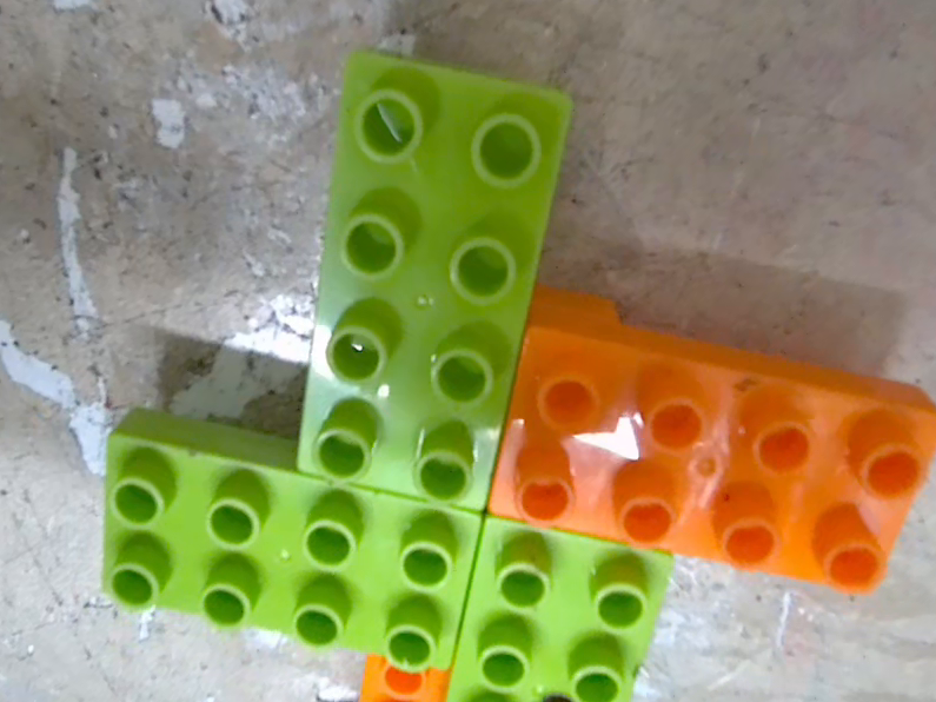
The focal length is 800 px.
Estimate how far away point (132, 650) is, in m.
0.172
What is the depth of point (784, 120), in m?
0.125
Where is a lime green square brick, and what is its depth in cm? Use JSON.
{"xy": [239, 544], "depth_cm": 13.1}
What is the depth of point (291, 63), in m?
0.128
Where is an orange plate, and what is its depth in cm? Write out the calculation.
Location: (678, 446)
Edge pixels: (512, 399), (918, 489)
Apparent span = sqrt((918 - 512)^2 + (489 - 399)^2) = 416 px
Actual span: about 6.2 cm
Distance from the camera = focal length * actual span / apparent span = 800 * 6.2 / 416 = 11.9 cm
